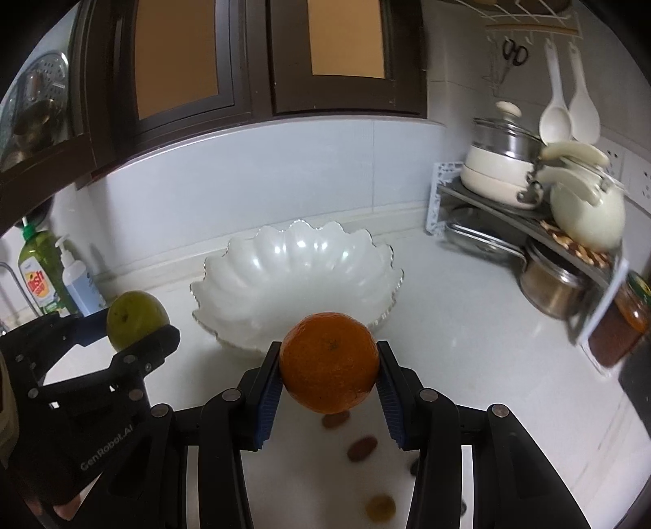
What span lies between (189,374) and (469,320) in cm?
39.5

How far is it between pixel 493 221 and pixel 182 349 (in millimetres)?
658

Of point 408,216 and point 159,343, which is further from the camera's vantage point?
point 408,216

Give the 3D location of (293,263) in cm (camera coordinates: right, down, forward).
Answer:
(-6.2, -2.9, 43.3)

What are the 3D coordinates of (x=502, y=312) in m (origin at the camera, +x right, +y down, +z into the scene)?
(0.278, 0.053, 0.332)

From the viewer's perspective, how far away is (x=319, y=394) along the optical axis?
0.087m

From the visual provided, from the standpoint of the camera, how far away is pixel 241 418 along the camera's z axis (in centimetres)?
6.9

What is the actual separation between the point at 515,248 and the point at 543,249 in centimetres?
6.8

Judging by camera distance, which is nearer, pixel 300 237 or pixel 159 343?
pixel 159 343

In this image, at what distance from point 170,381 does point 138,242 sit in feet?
0.939

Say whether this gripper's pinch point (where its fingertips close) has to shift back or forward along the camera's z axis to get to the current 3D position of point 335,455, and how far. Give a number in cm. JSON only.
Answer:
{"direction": "forward", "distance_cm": 6.8}

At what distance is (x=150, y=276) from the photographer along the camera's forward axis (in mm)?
410

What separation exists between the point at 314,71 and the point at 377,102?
0.152 m

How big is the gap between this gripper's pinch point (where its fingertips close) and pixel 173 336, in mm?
97

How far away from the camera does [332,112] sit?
0.427 m

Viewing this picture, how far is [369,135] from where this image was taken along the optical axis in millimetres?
415

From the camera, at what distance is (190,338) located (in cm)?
32.0

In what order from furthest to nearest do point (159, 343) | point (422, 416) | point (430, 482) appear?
point (159, 343) → point (422, 416) → point (430, 482)

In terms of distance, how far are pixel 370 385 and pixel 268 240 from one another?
37.3cm

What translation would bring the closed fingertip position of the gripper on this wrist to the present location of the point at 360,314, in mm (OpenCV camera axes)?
(40, 10, 202)

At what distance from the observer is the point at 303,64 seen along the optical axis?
13.63 inches

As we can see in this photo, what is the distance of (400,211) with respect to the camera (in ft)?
1.733

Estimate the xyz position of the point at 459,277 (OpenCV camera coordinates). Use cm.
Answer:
(23.3, -0.4, 41.0)

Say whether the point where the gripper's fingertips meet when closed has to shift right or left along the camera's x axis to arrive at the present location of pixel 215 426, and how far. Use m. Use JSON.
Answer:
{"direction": "left", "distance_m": 0.035}

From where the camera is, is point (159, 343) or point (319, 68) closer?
point (159, 343)

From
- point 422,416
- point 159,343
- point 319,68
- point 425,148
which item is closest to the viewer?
point 422,416

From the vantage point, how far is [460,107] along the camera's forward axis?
416 millimetres
